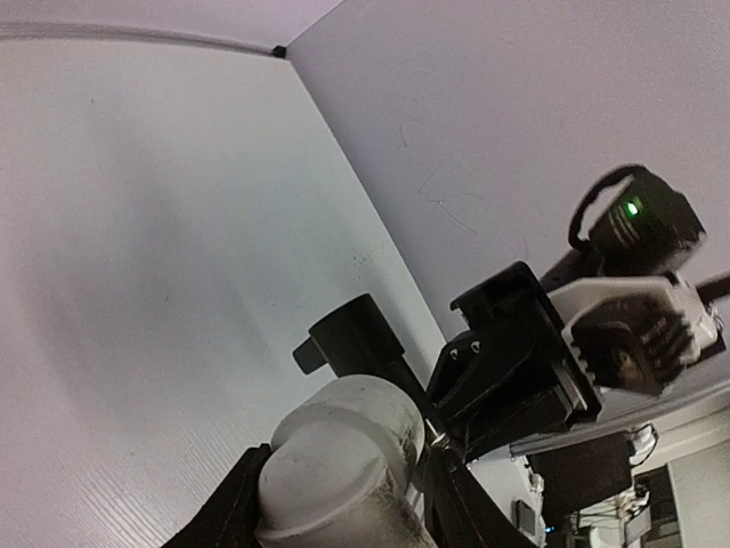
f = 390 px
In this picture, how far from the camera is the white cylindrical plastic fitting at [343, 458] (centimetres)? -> I'd estimate 7.5 cm.
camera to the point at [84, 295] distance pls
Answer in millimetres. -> Somewhere near 261 mm.
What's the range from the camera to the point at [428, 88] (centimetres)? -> It's 64.6 cm away.
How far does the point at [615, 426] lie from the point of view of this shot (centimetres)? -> It's roughly 68.0 cm from the lens.
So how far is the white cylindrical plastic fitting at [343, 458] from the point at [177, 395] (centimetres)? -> Close to 27.7 cm.
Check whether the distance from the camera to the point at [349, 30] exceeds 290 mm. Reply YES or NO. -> YES.
